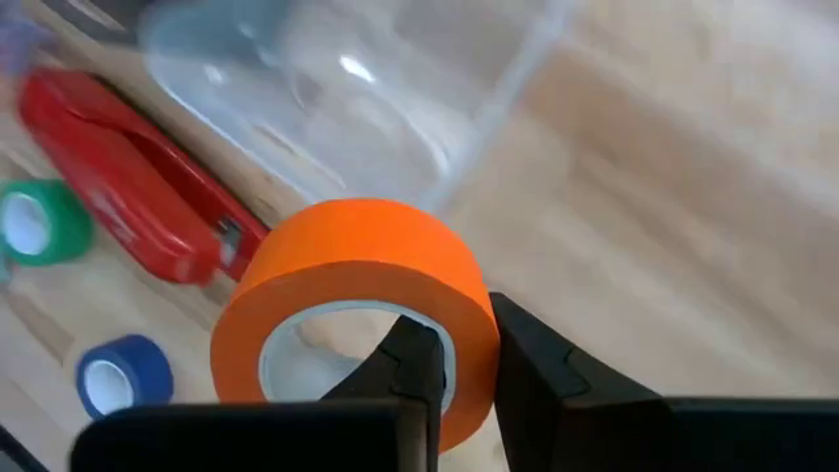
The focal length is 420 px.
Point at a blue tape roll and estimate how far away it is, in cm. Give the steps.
Location: (123, 373)
Edges: (76, 384), (168, 364)
Size in pixels = √((168 − 76)² + (384 − 364)²) = 94 px
Actual size ≈ 6.5 cm
Distance = focal length × actual size / size in pixels = 420 × 6.5 / 94 = 29.0 cm
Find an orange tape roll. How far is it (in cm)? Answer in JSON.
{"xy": [362, 253], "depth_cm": 7.8}
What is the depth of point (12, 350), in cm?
35.3
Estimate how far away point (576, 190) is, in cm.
21.0
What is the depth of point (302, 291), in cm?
7.9
